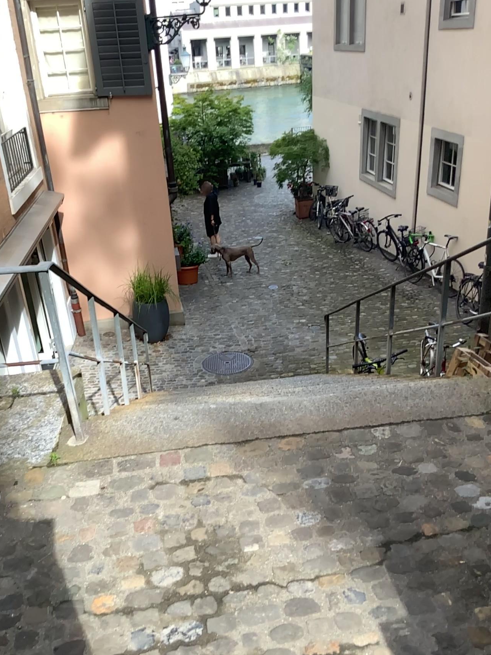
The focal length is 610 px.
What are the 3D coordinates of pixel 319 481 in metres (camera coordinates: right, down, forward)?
(0.32, 0.66, 2.60)

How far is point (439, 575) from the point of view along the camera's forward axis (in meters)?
2.10

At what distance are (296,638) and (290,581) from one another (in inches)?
9.0

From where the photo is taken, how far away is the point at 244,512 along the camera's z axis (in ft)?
8.03

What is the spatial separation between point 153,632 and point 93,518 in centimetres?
61

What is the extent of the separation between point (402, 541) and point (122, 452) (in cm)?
130

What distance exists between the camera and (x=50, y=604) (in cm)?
208

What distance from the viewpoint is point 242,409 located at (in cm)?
316

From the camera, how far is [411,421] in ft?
9.79

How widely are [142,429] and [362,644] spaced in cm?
155

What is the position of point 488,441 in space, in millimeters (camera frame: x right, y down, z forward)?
(1111, 521, 2782)

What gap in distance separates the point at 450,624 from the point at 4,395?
253 cm

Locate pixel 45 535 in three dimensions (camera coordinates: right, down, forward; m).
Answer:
(-0.78, 0.81, 2.37)

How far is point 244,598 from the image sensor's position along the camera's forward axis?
6.78 feet

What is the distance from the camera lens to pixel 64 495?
2.57 metres

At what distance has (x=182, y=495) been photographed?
255cm

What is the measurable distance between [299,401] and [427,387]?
0.68m

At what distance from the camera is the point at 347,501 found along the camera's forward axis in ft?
8.12
